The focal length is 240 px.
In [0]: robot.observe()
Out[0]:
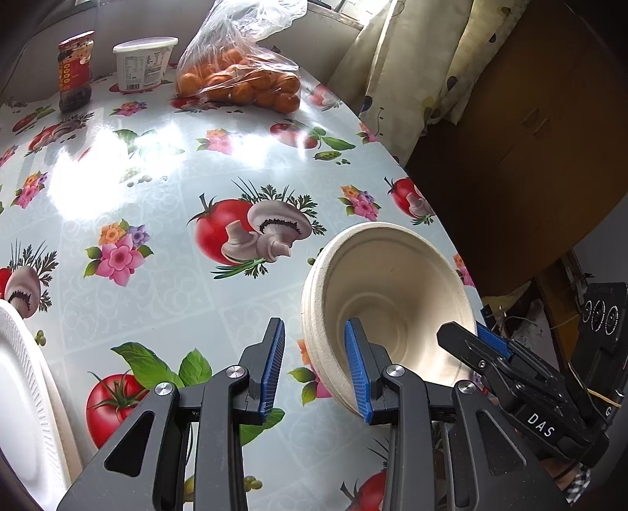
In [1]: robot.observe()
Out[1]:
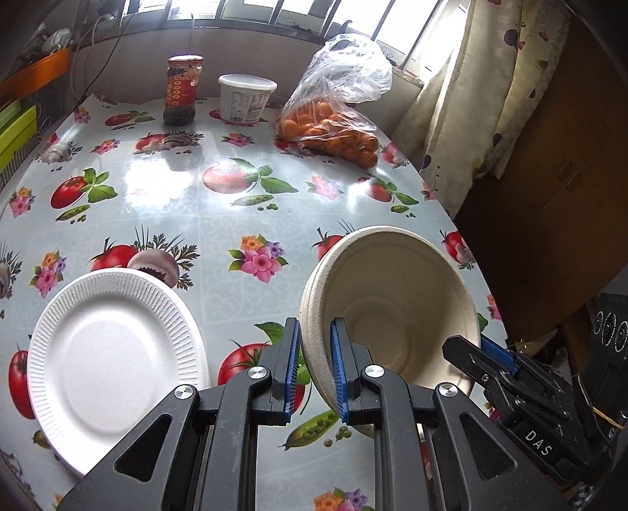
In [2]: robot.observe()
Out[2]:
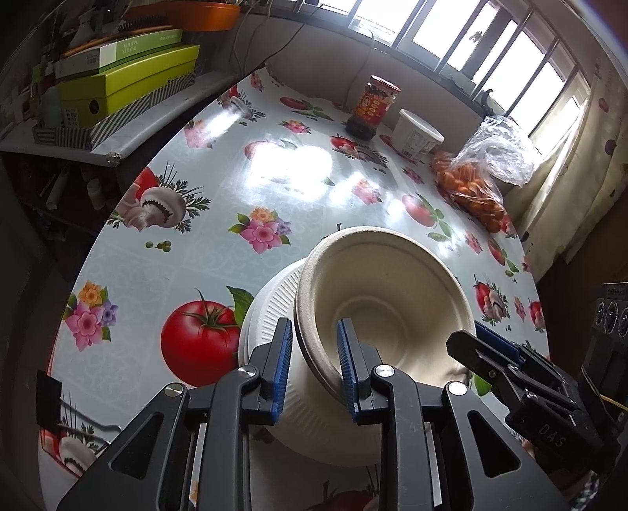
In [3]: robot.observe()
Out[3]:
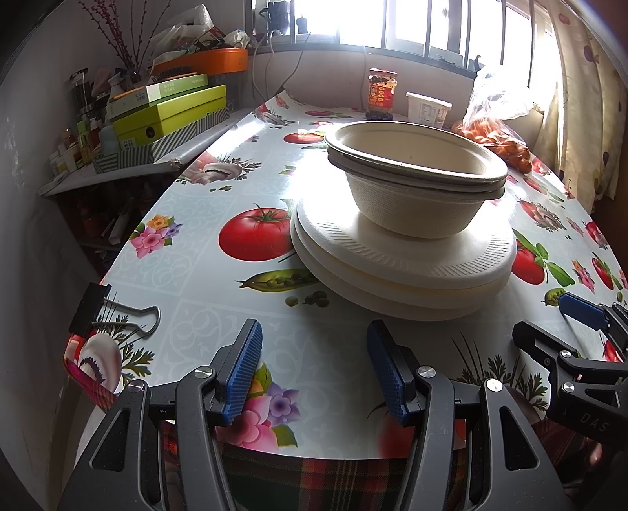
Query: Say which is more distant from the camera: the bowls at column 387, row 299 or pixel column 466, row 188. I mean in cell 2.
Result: Pixel column 466, row 188
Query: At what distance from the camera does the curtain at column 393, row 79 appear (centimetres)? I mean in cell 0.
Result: 38.3 centimetres
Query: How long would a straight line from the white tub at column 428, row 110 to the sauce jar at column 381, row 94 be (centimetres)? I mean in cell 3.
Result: 12.1 centimetres
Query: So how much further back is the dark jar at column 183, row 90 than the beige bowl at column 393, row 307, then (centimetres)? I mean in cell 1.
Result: 11.9 centimetres
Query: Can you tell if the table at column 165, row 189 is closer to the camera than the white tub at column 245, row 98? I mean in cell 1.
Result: Yes
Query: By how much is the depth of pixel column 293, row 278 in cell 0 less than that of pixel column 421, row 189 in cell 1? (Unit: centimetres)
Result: 24.9 centimetres
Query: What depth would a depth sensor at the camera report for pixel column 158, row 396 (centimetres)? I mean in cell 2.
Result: 6.1 centimetres
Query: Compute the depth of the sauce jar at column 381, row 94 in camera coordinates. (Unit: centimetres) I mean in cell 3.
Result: 42.6 centimetres
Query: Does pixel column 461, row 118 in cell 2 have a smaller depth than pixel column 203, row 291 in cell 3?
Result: No
